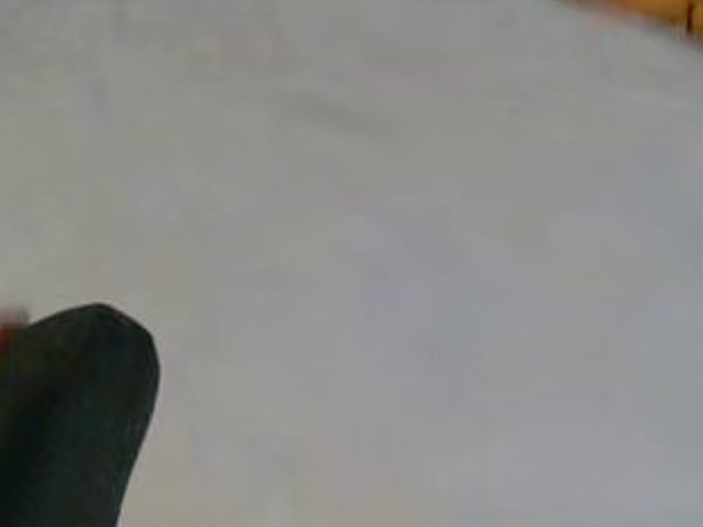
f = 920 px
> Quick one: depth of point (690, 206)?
About 547 mm
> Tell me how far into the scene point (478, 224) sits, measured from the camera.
About 539 mm
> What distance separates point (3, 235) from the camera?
About 547 mm
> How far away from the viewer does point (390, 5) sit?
About 938 mm
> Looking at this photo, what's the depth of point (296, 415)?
About 393 mm
